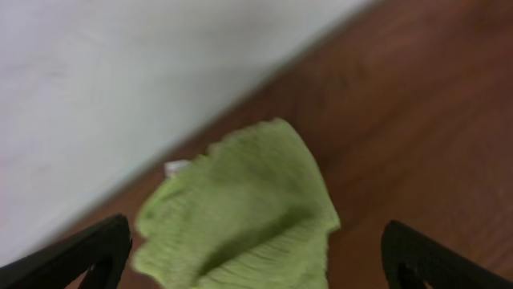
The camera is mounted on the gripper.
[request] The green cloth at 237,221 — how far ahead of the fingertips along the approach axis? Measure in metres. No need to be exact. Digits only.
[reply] 0.08
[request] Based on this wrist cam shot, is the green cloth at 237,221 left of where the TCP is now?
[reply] Yep
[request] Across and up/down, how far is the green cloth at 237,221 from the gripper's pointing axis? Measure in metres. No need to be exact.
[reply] 0.01 left, 0.06 down
